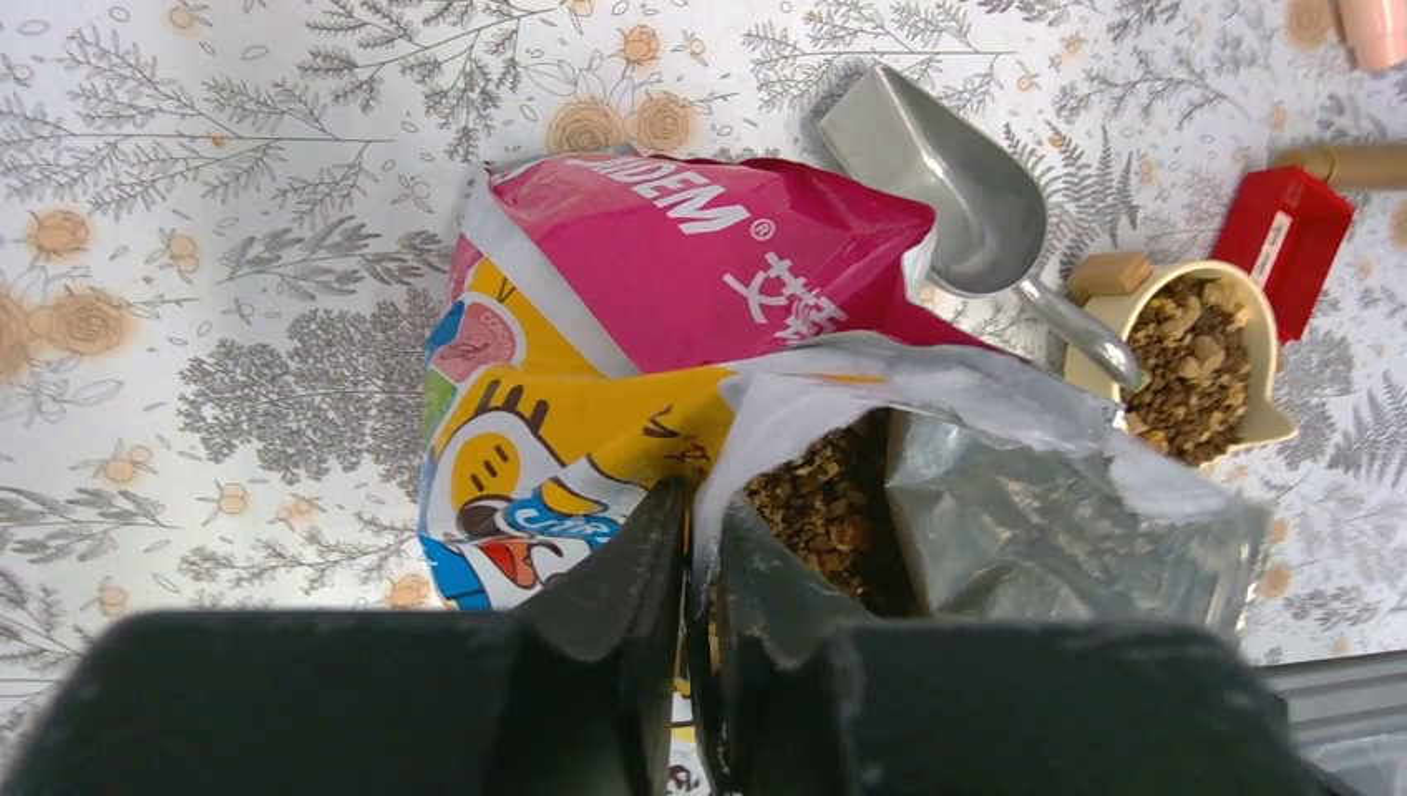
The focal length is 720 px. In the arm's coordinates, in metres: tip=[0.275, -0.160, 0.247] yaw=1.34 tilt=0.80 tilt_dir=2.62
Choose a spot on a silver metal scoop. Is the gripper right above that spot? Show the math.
Silver metal scoop: pixel (906, 148)
Going straight down, the gripper lands at: (571, 390)
Gap right in the picture ≈ 0.189 m
Gap up in the picture ≈ 0.135 m
Picture right, in the arm's axes = (cos(yaw), sin(yaw)) = (cos(1.34), sin(1.34)) = (0.229, 0.973)
Picture up, in the arm's axes = (-sin(yaw), cos(yaw)) = (-0.973, 0.229)
Move = gap right · picture right + gap up · picture up = 0.189 · (0.229, 0.973) + 0.135 · (-0.973, 0.229) = (-0.088, 0.215) m
Target = tip + move = (0.275, -0.160) + (-0.088, 0.215) = (0.187, 0.055) m
Distance to move = √((-0.088)² + 0.215²) = 0.232 m
Lined up (within 0.02 m)? 0.232 ≥ 0.02, so no
